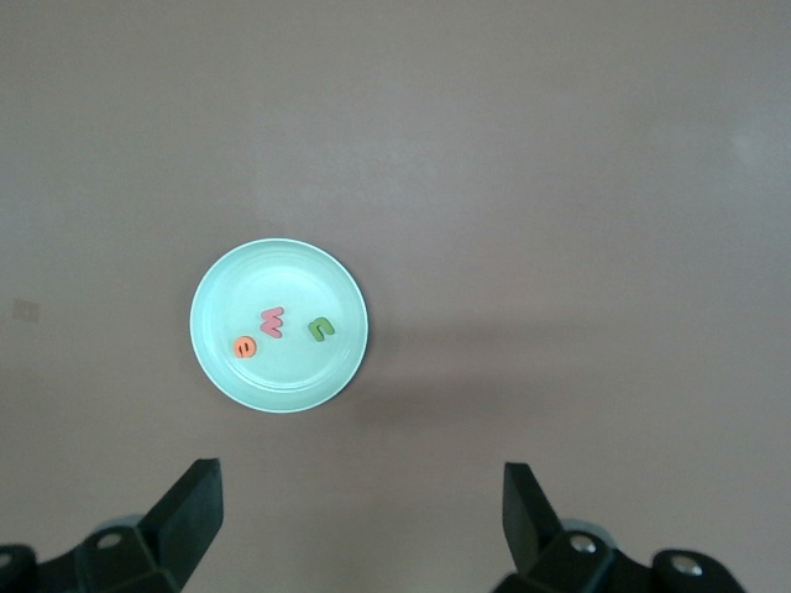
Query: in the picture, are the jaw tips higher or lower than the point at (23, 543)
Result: higher
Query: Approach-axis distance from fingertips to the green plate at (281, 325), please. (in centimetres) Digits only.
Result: 39.0
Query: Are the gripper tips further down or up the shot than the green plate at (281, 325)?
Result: down
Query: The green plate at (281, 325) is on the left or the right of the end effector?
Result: left
